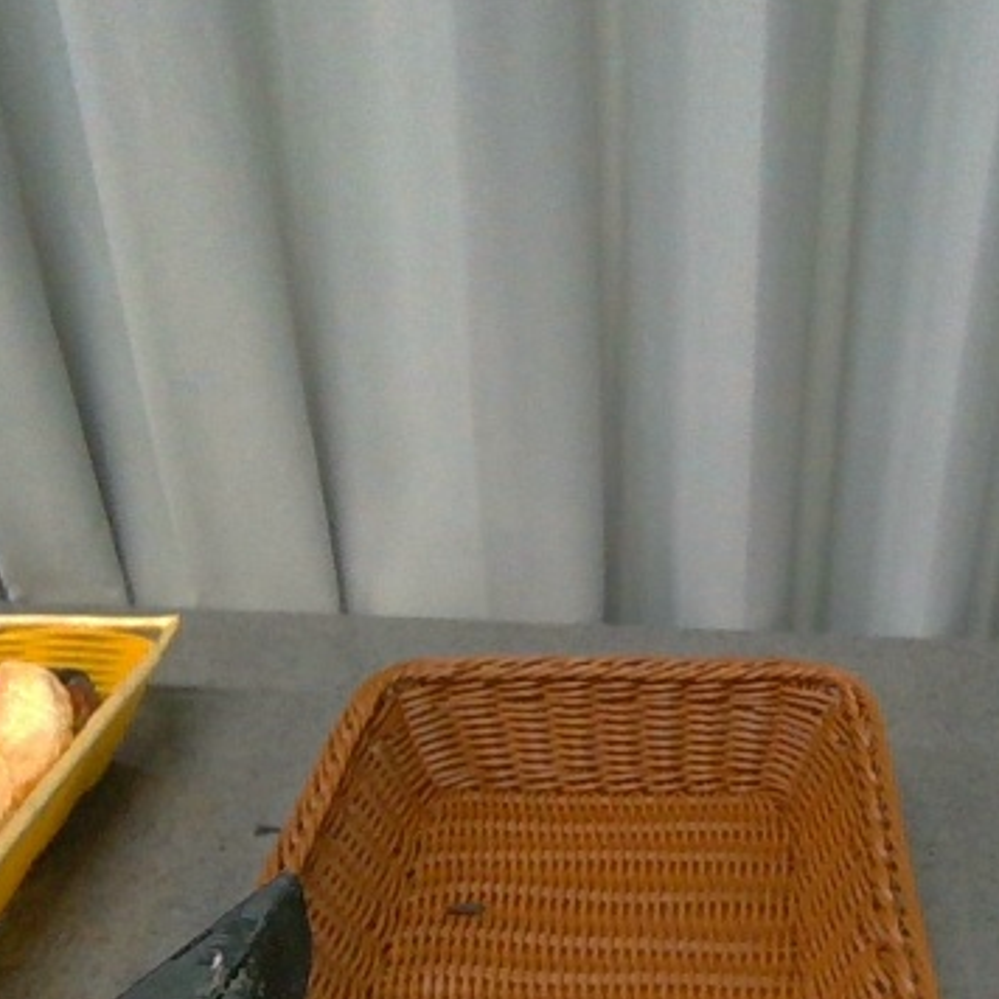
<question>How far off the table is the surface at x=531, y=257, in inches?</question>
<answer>It's 9.1 inches up.</answer>
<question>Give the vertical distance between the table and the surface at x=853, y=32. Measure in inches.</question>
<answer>It's 13.3 inches up.</answer>
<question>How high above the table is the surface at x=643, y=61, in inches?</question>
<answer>It's 12.8 inches up.</answer>
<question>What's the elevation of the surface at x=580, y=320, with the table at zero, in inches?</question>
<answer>It's 7.7 inches up.</answer>
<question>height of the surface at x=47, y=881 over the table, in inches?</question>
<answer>Its height is 0.0 inches.</answer>
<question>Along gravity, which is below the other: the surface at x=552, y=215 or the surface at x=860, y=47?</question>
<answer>It's the surface at x=552, y=215.</answer>
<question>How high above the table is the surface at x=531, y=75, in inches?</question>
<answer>Its height is 12.6 inches.</answer>
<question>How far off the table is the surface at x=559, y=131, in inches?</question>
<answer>It's 11.6 inches up.</answer>
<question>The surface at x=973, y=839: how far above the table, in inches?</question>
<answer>It's 0.0 inches up.</answer>
